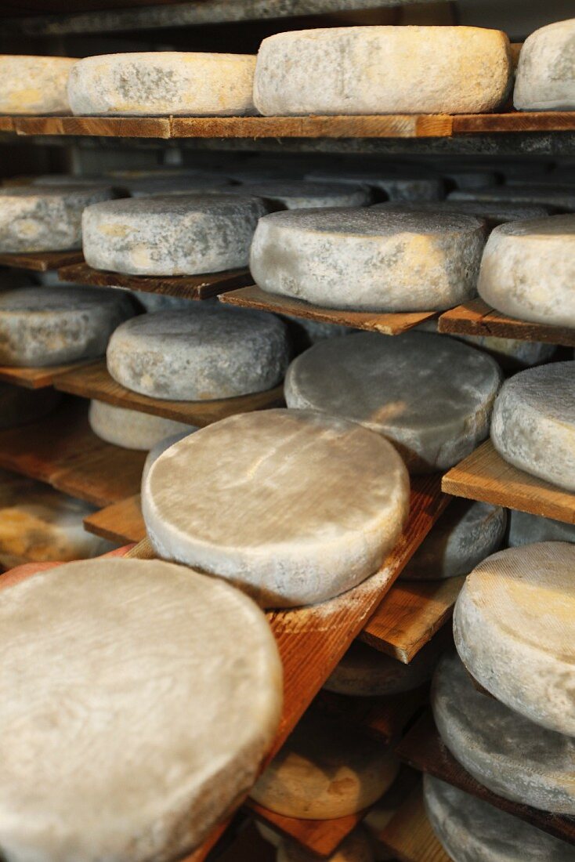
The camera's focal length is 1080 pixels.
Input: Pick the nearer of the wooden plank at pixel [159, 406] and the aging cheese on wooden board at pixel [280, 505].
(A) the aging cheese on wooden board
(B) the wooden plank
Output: (A)
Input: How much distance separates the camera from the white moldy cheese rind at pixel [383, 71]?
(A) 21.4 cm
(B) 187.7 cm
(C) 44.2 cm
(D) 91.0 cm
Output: (D)
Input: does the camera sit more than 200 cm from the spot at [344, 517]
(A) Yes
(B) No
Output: (B)
